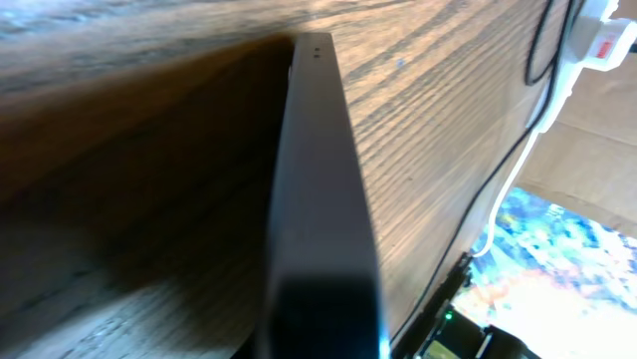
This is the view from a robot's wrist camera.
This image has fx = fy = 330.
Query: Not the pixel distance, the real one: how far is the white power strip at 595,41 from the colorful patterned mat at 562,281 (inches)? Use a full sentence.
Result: The distance from the white power strip at 595,41 to the colorful patterned mat at 562,281 is 33.2 inches.
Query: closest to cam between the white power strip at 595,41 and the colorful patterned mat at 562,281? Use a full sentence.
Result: Between the white power strip at 595,41 and the colorful patterned mat at 562,281, the one that comes first in depth is the white power strip.
